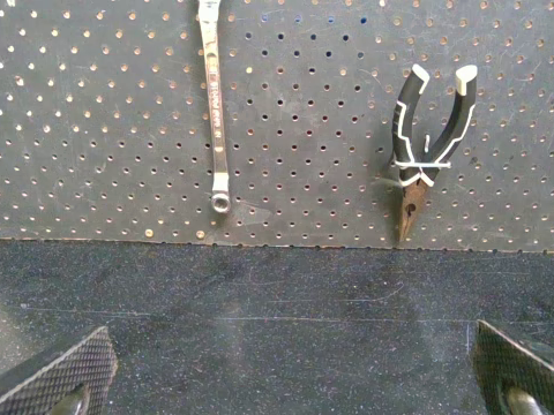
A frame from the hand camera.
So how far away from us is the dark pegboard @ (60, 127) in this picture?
13 inches
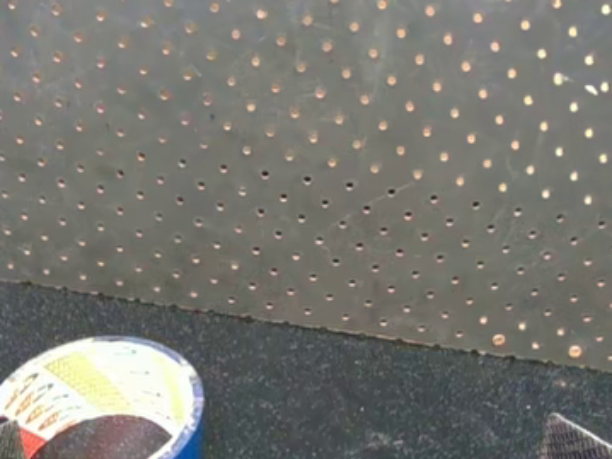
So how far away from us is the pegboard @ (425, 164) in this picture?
13 inches
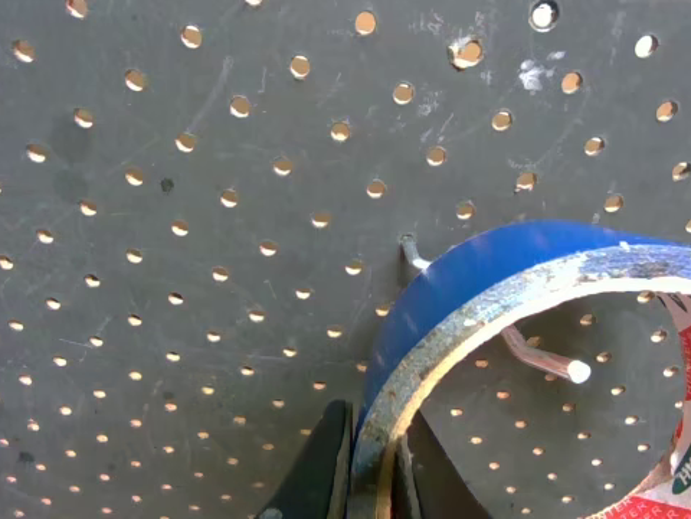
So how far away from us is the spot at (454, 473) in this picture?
3 inches
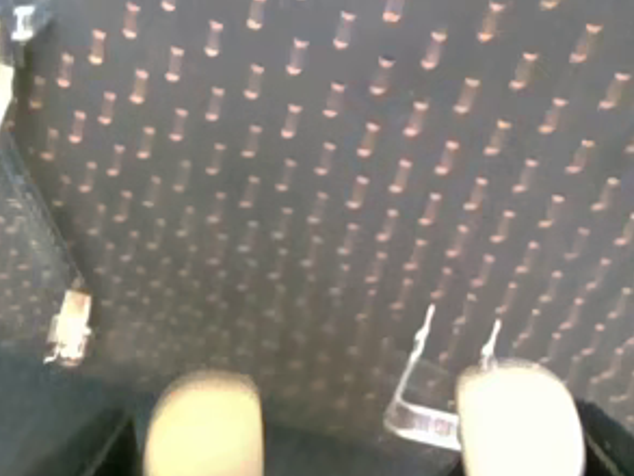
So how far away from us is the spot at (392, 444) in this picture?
15 inches
